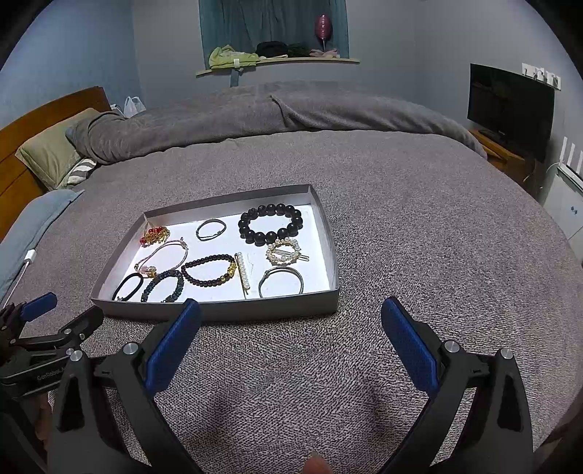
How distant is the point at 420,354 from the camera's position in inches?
2.44

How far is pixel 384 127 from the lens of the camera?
2.119 feet

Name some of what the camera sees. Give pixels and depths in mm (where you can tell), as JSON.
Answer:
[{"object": "grey tray", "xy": [218, 310], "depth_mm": 187}, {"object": "silver bangle", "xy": [280, 281]}]

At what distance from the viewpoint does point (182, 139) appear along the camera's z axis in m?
0.70

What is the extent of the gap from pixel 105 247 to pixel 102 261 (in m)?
0.04

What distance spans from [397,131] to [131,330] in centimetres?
85.9

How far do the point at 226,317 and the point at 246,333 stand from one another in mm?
24

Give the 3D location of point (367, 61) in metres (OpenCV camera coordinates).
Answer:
(0.803, -1.804, 1.636)

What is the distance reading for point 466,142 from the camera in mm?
602

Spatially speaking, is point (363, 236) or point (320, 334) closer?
point (320, 334)

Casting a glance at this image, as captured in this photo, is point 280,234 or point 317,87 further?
point 317,87

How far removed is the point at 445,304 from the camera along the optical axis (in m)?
0.18

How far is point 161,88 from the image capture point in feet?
5.49

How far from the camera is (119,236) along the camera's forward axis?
1.117 feet

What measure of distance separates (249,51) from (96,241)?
2649 millimetres

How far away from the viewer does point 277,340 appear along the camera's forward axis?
0.18 meters

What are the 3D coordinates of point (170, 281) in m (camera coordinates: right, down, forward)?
(-0.148, 0.054, 0.251)

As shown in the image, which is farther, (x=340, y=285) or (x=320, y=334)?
(x=340, y=285)
